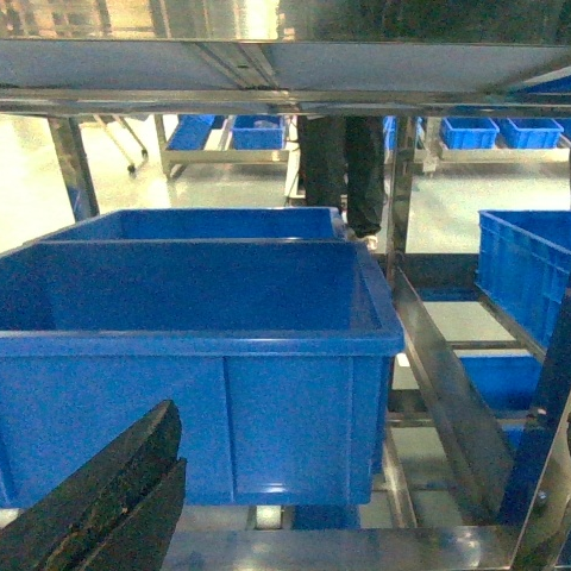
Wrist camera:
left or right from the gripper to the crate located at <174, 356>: Left
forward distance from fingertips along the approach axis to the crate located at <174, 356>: 212 millimetres
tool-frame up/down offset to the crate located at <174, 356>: Down by 150 millimetres
